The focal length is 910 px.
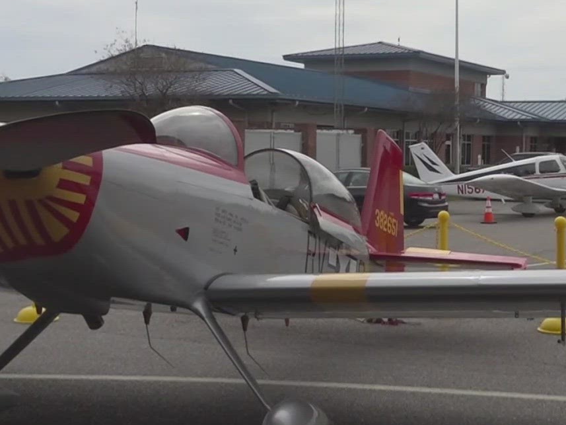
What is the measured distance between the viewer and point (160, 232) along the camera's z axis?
475 cm

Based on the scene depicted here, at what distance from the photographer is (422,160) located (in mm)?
29520

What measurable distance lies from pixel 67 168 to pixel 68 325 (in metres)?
5.03

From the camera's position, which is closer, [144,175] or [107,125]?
[107,125]

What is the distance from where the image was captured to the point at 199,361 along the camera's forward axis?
7.43 meters

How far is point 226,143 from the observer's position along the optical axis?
551cm

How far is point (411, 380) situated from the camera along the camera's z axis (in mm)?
6577

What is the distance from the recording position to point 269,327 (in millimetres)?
8766

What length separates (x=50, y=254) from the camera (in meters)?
4.43

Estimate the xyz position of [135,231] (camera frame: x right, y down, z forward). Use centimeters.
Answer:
(-73, 9, 464)

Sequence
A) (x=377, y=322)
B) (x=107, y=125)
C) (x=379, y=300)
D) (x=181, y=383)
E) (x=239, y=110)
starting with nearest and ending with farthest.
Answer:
(x=107, y=125) < (x=379, y=300) < (x=181, y=383) < (x=377, y=322) < (x=239, y=110)

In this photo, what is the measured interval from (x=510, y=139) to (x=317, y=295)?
49871 mm

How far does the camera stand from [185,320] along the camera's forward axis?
30.5 ft

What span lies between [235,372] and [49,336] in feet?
7.18

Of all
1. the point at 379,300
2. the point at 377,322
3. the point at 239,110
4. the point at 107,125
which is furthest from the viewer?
the point at 239,110

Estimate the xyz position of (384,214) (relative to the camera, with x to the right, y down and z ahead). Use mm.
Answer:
(928, 19, 8288)

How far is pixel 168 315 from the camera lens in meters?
9.55

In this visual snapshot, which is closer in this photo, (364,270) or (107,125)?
(107,125)

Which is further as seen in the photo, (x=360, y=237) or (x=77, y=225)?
(x=360, y=237)

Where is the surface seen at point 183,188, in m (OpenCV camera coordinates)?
(-0.52, -0.13, 4.91)

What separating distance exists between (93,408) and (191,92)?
968 inches

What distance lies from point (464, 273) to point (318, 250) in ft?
5.79

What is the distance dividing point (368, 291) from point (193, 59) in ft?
93.4
